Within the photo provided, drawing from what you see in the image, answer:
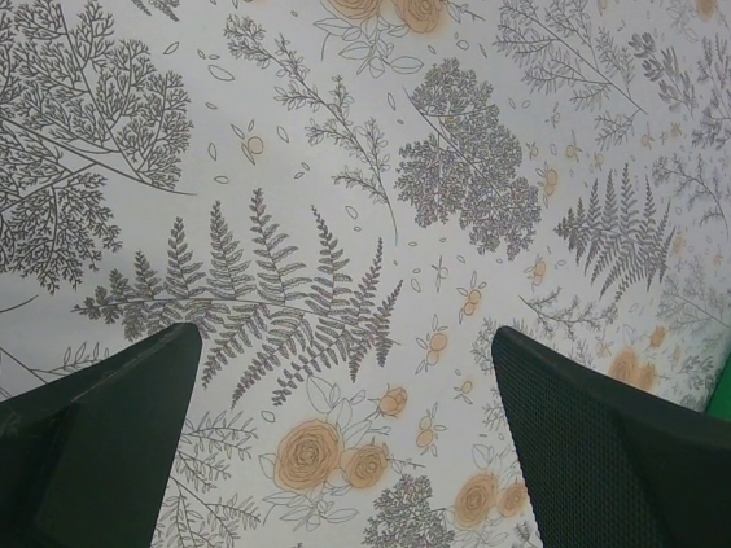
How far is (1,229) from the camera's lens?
0.573 feet

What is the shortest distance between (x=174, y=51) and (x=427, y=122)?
0.131 meters

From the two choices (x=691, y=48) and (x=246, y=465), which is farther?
(x=691, y=48)

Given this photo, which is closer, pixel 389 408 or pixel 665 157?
pixel 389 408

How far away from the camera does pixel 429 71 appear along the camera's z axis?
266mm

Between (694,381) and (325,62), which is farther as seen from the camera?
(694,381)

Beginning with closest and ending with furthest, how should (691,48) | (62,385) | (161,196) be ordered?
(62,385) → (161,196) → (691,48)

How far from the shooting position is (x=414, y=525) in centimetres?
31.9

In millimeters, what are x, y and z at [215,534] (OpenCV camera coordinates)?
(-73, 127, 243)

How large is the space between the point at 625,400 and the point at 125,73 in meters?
0.195

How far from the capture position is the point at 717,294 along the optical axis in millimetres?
496

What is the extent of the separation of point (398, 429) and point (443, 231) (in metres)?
0.118

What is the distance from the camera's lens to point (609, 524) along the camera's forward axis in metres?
0.085

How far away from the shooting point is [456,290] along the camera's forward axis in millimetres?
303

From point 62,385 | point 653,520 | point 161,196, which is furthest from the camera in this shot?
point 161,196

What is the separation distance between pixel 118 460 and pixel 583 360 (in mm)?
364

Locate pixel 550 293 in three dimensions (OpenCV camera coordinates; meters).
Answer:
(0.127, 0.013, 0.353)

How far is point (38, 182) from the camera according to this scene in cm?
17.8

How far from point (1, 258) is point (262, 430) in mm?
135

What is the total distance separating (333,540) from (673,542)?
0.824ft

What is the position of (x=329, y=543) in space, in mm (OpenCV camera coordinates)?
(-20, 152, 283)

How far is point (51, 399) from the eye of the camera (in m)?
0.087

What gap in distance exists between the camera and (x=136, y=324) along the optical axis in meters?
0.206
